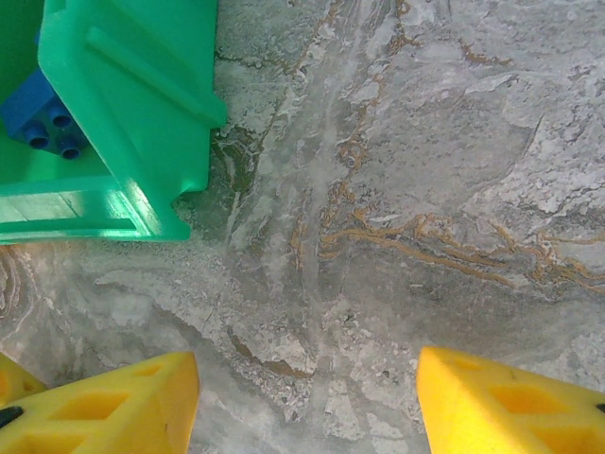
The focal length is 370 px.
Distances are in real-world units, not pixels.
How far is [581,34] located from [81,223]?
0.186 metres

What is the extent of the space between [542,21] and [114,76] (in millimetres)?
138

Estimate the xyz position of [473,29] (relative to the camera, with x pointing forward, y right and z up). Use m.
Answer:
(0.131, 0.061, 0.071)

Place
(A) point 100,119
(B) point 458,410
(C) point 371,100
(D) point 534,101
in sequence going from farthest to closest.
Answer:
1. (C) point 371,100
2. (D) point 534,101
3. (A) point 100,119
4. (B) point 458,410

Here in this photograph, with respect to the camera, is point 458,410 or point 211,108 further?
point 211,108

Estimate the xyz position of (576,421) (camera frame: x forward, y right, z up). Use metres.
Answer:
(0.058, 0.043, -0.031)

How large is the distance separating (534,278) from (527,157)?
0.039m

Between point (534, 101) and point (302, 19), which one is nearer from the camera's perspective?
point (534, 101)

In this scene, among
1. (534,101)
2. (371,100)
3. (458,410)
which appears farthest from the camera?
(371,100)

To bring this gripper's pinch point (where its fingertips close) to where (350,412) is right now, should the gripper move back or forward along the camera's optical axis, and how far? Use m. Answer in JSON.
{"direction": "forward", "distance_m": 0.036}

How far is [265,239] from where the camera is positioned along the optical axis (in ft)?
0.495

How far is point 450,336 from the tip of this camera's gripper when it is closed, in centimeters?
5.5

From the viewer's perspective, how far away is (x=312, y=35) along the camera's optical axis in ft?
0.509

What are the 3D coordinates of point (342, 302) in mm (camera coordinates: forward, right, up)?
(136, 14, -27)

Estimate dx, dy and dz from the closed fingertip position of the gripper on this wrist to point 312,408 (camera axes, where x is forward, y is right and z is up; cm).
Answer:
(4.2, 0.2, -3.1)

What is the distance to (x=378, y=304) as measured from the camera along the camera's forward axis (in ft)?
0.429

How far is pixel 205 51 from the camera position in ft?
0.535

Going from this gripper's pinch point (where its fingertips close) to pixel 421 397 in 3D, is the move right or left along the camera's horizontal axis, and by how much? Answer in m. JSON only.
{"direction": "right", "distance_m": 0.029}

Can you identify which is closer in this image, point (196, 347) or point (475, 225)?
point (475, 225)

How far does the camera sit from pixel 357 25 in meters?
0.148

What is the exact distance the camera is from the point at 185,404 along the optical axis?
86 millimetres

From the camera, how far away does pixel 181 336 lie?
0.160 m

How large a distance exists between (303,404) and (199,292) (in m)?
0.063

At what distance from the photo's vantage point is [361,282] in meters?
0.134

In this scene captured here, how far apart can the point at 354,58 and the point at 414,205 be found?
6.5 centimetres

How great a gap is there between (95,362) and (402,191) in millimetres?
163

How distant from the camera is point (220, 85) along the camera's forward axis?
0.170 metres
